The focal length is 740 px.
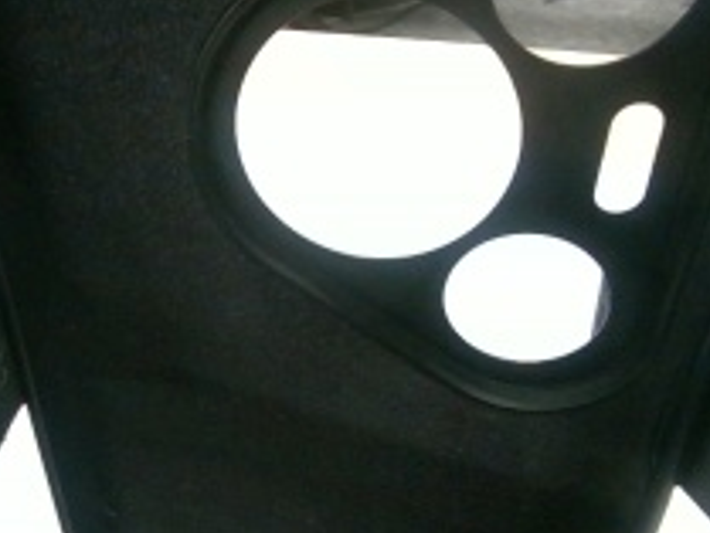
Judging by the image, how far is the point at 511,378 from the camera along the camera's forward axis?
0.078 meters

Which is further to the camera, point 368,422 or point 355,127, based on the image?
point 355,127

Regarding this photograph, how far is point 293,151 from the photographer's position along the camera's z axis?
1.498ft

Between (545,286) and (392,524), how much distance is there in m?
0.267

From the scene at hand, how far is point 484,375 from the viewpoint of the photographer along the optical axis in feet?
0.256

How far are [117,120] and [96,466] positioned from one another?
4.2 cm

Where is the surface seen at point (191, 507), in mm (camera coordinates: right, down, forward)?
(-20, 29, 87)

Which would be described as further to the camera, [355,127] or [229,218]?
[355,127]

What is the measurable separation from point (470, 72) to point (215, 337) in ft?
1.401

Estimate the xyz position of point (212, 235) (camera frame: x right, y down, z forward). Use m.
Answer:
(-0.014, -0.003, 0.073)

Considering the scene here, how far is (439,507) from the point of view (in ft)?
0.280

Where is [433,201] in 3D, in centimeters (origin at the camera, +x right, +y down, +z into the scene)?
(3.9, -3.3, 39.4)

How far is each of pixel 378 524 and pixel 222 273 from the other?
0.118ft

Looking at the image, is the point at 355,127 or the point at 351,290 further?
the point at 355,127

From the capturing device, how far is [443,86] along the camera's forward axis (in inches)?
18.44

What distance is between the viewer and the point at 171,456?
0.273ft

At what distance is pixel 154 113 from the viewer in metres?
0.069

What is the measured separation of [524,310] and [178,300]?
276 mm

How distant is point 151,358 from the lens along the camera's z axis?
0.078 m

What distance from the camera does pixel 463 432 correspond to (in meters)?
0.080

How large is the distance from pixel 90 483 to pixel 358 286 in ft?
0.137
